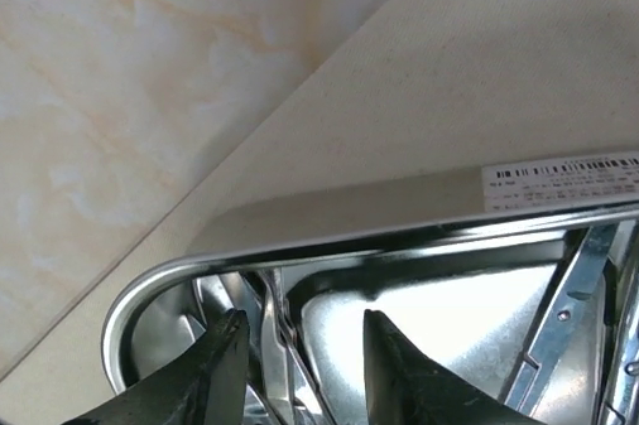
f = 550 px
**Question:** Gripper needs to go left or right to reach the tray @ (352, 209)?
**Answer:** Right

